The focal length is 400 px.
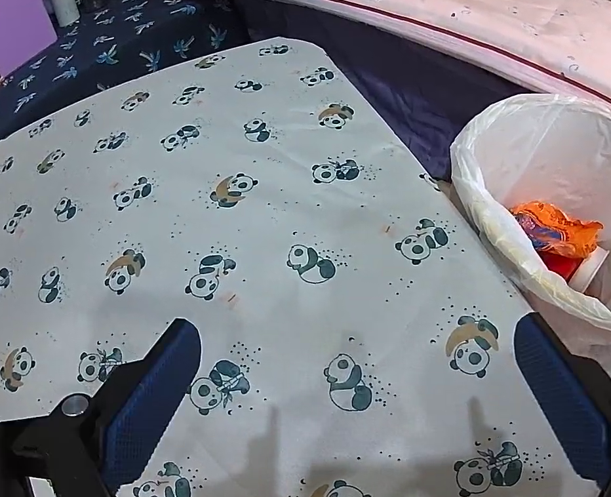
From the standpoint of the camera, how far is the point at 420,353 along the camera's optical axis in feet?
0.69

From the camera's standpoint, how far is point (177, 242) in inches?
10.93

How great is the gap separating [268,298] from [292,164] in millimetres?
117

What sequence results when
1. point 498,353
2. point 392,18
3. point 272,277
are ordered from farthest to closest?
1. point 392,18
2. point 272,277
3. point 498,353

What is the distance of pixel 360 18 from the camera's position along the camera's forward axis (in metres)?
0.44

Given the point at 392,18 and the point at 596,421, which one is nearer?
the point at 596,421

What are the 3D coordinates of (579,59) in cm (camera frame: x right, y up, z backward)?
(27.2, 18.4, -30.3)

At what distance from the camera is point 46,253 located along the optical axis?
11.29 inches

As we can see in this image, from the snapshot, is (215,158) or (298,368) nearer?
(298,368)

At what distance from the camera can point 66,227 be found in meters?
0.30

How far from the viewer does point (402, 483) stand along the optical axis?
17.3 cm

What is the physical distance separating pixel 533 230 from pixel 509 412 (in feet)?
0.82

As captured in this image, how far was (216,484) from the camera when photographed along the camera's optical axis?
0.18 m

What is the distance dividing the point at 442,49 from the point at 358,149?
0.19 meters

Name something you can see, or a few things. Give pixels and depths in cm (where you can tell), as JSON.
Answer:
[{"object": "purple board", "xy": [8, 13]}, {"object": "panda-print tablecloth", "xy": [169, 236], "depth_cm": 28.2}]

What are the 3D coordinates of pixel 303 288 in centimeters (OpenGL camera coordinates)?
(-0.2, -2.4, -24.5)

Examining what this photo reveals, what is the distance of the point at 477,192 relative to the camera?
0.25 meters

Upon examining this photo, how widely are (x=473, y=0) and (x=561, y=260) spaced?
346 mm
